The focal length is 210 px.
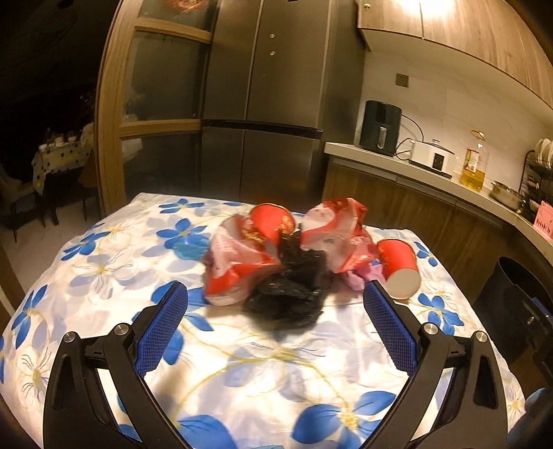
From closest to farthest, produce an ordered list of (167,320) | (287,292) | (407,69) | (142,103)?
(167,320)
(287,292)
(142,103)
(407,69)

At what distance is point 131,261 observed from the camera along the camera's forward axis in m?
0.244

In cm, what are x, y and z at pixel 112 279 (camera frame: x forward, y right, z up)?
(20.5, -20.5, -6.7)

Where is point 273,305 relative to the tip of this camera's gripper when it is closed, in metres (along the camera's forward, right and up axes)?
(0.070, -0.001, -0.043)

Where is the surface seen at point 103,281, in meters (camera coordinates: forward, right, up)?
(0.197, -0.215, -0.069)

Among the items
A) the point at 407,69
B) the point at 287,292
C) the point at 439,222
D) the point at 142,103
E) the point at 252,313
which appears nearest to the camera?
the point at 287,292

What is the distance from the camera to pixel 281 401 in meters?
0.131

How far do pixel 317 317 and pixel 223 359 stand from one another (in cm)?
10.1

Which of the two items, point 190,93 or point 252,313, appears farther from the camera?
point 190,93

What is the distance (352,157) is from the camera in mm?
833

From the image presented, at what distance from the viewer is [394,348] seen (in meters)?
0.068

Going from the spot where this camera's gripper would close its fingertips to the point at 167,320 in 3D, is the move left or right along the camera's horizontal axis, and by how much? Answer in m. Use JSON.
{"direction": "left", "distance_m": 0.049}

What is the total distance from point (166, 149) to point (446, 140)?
67.37 inches

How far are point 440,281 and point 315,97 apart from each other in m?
0.744

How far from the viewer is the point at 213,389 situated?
130 mm

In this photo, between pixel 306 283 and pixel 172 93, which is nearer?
pixel 306 283

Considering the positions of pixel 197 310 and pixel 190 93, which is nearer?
pixel 197 310

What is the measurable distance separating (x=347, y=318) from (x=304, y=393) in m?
0.107

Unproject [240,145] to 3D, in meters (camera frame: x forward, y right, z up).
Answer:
(0.981, -0.170, 0.390)

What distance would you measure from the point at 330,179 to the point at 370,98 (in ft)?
2.477

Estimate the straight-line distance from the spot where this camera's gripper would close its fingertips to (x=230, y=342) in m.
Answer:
0.099

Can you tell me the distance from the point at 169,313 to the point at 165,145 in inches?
48.60

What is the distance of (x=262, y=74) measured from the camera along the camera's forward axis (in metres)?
0.780

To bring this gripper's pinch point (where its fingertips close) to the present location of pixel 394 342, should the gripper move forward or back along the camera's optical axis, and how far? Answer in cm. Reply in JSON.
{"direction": "back", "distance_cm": 6.1}

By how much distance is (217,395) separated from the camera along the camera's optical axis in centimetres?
12.6

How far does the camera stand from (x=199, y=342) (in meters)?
0.170

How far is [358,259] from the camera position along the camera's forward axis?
245mm
